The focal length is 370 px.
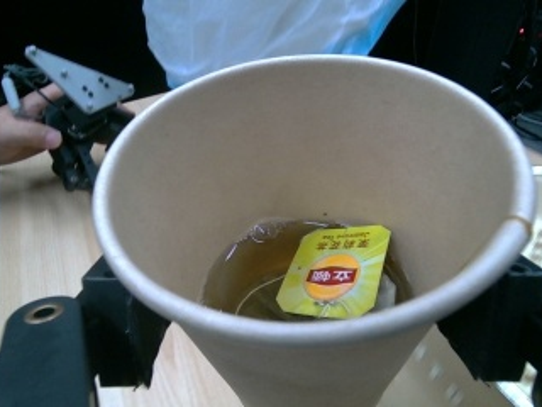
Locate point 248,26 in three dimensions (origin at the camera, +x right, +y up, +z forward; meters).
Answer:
(-0.016, 0.127, 0.264)

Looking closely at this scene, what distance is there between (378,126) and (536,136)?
1975 mm

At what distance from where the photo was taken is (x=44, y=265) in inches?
13.42

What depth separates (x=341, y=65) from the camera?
0.092 metres

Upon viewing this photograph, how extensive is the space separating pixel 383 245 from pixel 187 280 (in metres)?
0.059

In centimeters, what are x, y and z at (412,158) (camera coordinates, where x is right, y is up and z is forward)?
(3.6, 1.1, 9.3)

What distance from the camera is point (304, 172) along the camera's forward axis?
0.402 feet

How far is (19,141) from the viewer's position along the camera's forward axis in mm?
372

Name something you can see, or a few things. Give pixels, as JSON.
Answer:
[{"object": "yellow tag", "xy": [331, 273]}]

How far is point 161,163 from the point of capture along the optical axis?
0.281ft

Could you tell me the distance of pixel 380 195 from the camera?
11.3cm

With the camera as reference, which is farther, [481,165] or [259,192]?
[259,192]

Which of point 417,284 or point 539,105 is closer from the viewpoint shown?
point 417,284

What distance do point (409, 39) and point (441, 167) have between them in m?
1.719

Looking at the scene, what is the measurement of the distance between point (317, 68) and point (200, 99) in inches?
1.20

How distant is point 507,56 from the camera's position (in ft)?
5.211

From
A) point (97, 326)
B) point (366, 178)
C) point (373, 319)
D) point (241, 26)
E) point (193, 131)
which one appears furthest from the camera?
point (241, 26)

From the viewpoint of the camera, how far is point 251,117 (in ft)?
0.330
